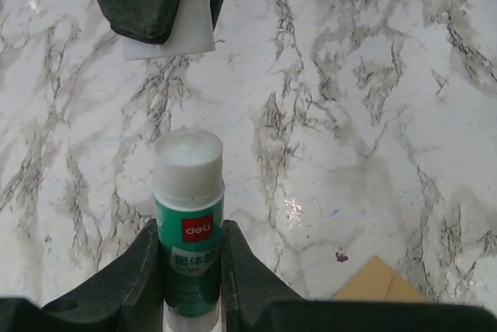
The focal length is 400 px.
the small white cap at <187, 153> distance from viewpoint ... 9.8 centimetres.
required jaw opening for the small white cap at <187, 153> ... 1.7 centimetres.
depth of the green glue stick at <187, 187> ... 10.0 centimetres.
